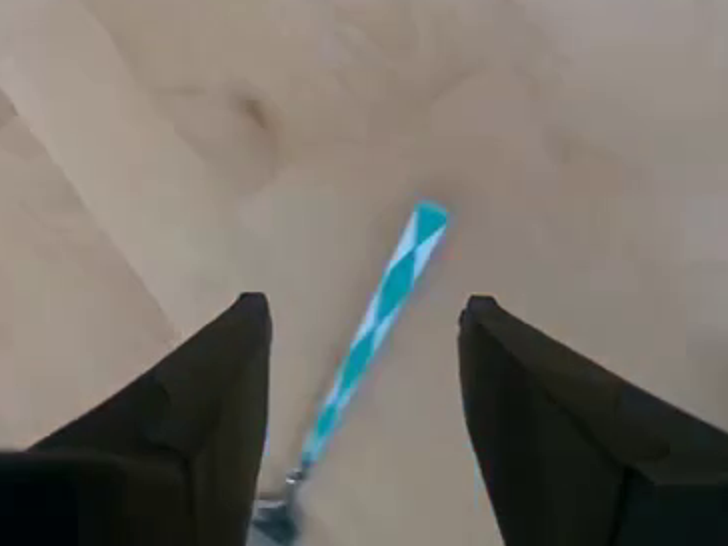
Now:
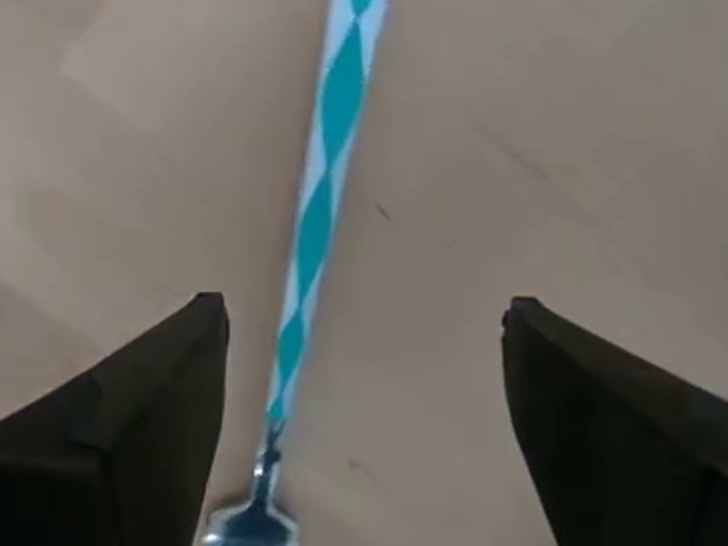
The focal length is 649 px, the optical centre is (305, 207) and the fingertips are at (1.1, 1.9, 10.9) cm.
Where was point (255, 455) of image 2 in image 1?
[289, 470]
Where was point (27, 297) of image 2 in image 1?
[183, 331]
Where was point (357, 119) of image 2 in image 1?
[402, 301]
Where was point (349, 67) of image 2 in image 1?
[403, 273]
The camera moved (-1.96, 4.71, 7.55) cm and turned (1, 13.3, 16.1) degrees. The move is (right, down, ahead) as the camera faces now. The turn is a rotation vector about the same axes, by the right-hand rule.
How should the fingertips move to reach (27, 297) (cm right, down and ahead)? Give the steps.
In image 1: (183, 331)
Lens distortion: small
With the camera's turn undone = (183, 331) rotated by (-1, -13.3, -16.1) degrees = (63, 405)
Disparity in y = 405 - 297 = 108 px
Pixels from centre = 405 - 207 = 198 px
Depth = (focal length * move down - pixels from centre * move ahead) / disparity = (649 * 4.71 - 198 * 7.55) / 108 = (3056.79 - 1494.9) / 108 = 1561.89 / 108 = 14.5 cm
Right of the camera = (x - centre x) * depth / focal length = (27 - 305) * 14.5 / 649 = -6.2 cm
Down from the camera = (y - centre y) * depth / focal length = (297 - 207) * 14.5 / 649 = 2.0 cm
From the fingertips = (right, down, depth) - fingertips = (-6.2, 2.0, 14.5) - (1.1, 1.9, 10.9) = (-7.3, 0.1, 3.6) cm
Between the fingers? no
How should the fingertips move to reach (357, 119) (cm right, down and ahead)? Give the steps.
In image 1: (402, 301)
Lens distortion: small
With the camera's turn undone = (402, 301) rotated by (-1, -13.3, -16.1) degrees = (276, 302)
Disparity in y = 302 - 119 = 183 px
Pixels from centre = 302 - 207 = 95 px
Depth = (focal length * move down - pixels from centre * move ahead) / disparity = (649 * 4.71 - 95 * 7.55) / 183 = (3056.79 - 717.25) / 183 = 2339.54 / 183 = 12.8 cm
Right of the camera = (x - centre x) * depth / focal length = (357 - 305) * 12.8 / 649 = 1.0 cm
Down from the camera = (y - centre y) * depth / focal length = (119 - 207) * 12.8 / 649 = -1.7 cm
From the fingertips = (right, down, depth) - fingertips = (1.0, -1.7, 12.8) - (1.1, 1.9, 10.9) = (-0.1, -3.6, 1.9) cm
Between the fingers? no
